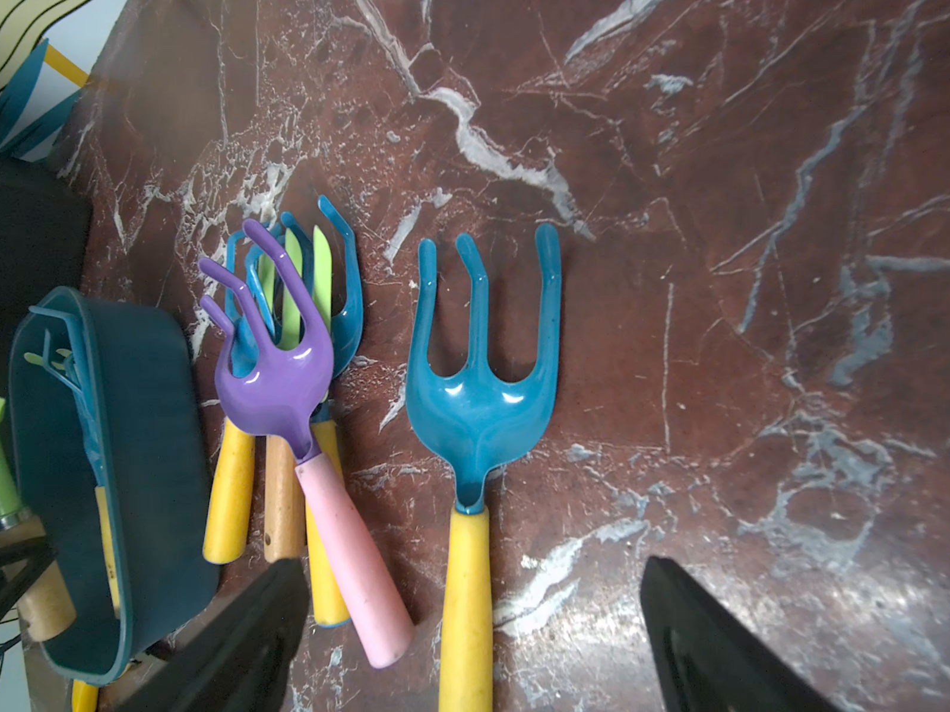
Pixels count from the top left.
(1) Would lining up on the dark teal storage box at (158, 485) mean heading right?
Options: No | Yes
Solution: No
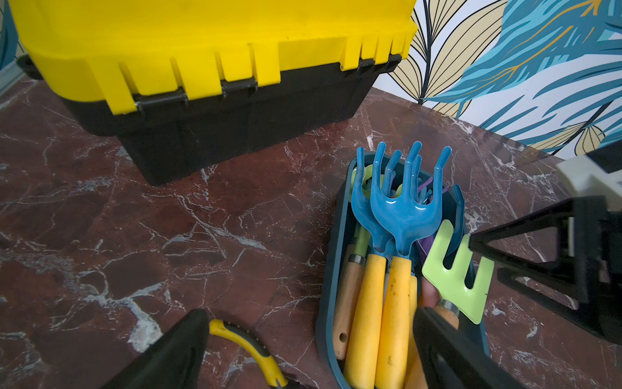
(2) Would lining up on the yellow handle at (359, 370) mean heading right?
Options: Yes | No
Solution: Yes
